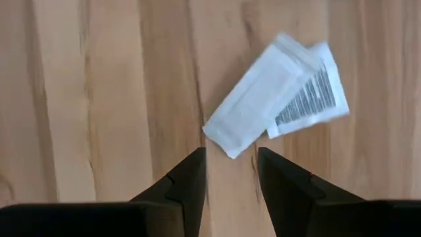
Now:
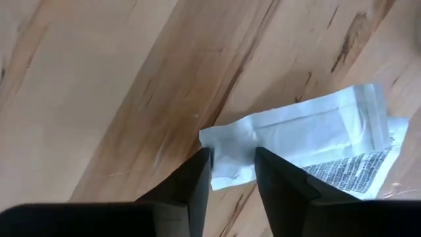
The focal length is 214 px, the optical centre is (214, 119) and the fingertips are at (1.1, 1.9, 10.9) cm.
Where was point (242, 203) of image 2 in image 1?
[255, 162]
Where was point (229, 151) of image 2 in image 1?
[225, 129]
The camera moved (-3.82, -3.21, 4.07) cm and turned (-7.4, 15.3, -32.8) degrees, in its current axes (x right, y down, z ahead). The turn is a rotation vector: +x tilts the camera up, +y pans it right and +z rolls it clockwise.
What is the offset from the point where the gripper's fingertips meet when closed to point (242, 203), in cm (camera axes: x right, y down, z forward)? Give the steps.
Match in image 1: (255, 162)
Lens distortion: small
Without the rotation = (255, 162) rotated by (7.4, -15.3, 32.8) degrees = (179, 134)
Parallax in y = 134 - 203 = -69 px
Pixels from centre = 134 - 119 = 15 px
Depth = (focal length * move down - pixels from centre * move ahead) / parallax = (214 * (-3.21) - 15 * 4.07) / (-69) = (-686.94 - 61.05) / (-69) = -747.99 / (-69) = 10.8 cm
Right of the camera = (x - centre x) * depth / focal length = (242 - 214) * 10.8 / 214 = 1.4 cm
Down from the camera = (y - centre y) * depth / focal length = (203 - 119) * 10.8 / 214 = 4.2 cm
Offset = (right, down, depth) - fingertips = (1.4, 4.2, 10.8) - (1.1, 1.9, 10.9) = (0.3, 2.3, -0.1) cm
Is that point where the fingertips would close? no
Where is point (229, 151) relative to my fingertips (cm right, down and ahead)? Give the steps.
Match in image 1: (225, 129)
Lens distortion: small
Without the rotation = (225, 129) rotated by (7.4, -15.3, 32.8) degrees = (171, 91)
Parallax in y = 91 - 151 = -60 px
Pixels from centre = 91 - 119 = -28 px
Depth = (focal length * move down - pixels from centre * move ahead) / parallax = (214 * (-3.21) - (-28) * 4.07) / (-60) = (-686.94 - (-113.96)) / (-60) = -572.98 / (-60) = 9.5 cm
Right of the camera = (x - centre x) * depth / focal length = (229 - 214) * 9.5 / 214 = 0.7 cm
Down from the camera = (y - centre y) * depth / focal length = (151 - 119) * 9.5 / 214 = 1.4 cm
Offset = (right, down, depth) - fingertips = (0.7, 1.4, 9.5) - (1.1, 1.9, 10.9) = (-0.4, -0.5, -1.4) cm
Is that point where the fingertips would close? yes
